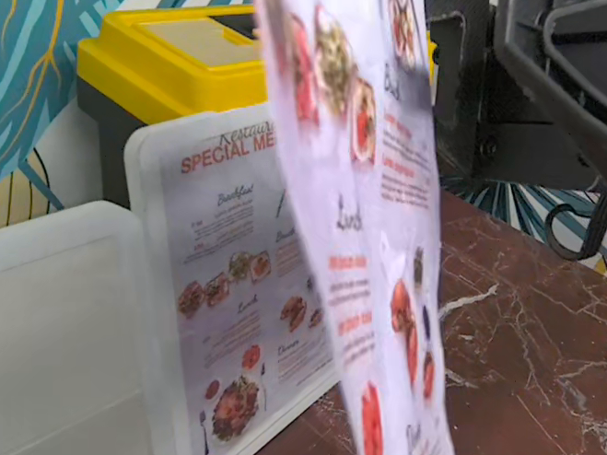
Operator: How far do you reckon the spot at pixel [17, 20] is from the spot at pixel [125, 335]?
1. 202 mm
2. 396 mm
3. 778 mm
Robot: 2
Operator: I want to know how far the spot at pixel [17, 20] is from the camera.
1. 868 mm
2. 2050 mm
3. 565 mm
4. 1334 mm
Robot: 3
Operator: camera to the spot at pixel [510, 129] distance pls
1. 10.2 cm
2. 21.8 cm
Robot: 2
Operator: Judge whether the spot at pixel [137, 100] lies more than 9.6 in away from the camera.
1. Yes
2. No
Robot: 1
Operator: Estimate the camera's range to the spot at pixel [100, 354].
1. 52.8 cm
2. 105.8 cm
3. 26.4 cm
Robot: 3
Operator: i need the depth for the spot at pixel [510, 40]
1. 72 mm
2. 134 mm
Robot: 2
